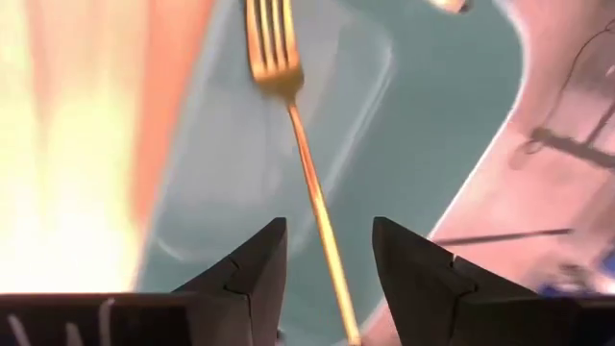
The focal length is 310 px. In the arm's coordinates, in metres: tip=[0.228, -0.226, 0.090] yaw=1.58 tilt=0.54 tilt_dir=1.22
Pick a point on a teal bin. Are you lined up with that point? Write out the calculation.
Teal bin: at (432, 115)
Going straight down, the gripper lands at: (244, 134)
Gap right in the picture ≈ 0.094 m
Gap up in the picture ≈ 0.010 m
Picture right, in the arm's axes = (cos(yaw), sin(yaw)) = (cos(1.58), sin(1.58)) = (-0.009, 1.000)
Picture up, in the arm's axes = (-sin(yaw), cos(yaw)) = (-1.000, -0.009)
Move = gap right × picture right + gap up × picture up = 0.094 × (-0.009, 1.000) + 0.010 × (-1.000, -0.009) = (-0.011, 0.094) m
New position = tip + move = (0.228, -0.226) + (-0.011, 0.094) = (0.217, -0.132) m
Distance to move = √((-0.011)² + 0.094²) = 0.095 m
Lined up (within 0.02 m)? 0.095 ≥ 0.02, so no
